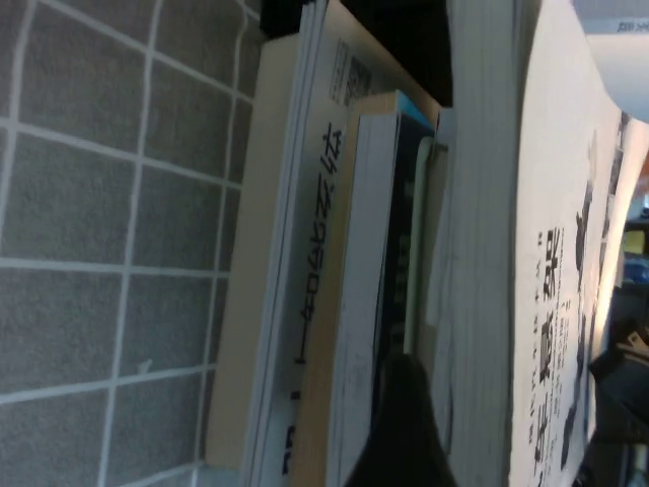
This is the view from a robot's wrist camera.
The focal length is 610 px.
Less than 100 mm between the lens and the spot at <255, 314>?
nope
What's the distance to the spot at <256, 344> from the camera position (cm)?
about 25.3 cm
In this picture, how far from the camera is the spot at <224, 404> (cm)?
about 25.6 cm
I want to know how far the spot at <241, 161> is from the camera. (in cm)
about 27.0 cm
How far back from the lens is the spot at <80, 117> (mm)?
about 199 mm
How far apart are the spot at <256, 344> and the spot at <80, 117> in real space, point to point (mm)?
about 111 mm
